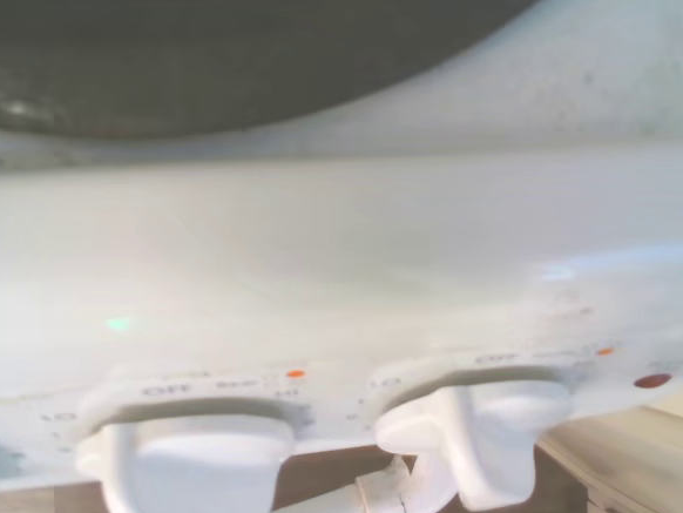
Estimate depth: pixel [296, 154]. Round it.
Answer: About 12 cm
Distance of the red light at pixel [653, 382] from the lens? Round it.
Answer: About 18 cm
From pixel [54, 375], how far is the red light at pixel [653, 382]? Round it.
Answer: About 14 cm
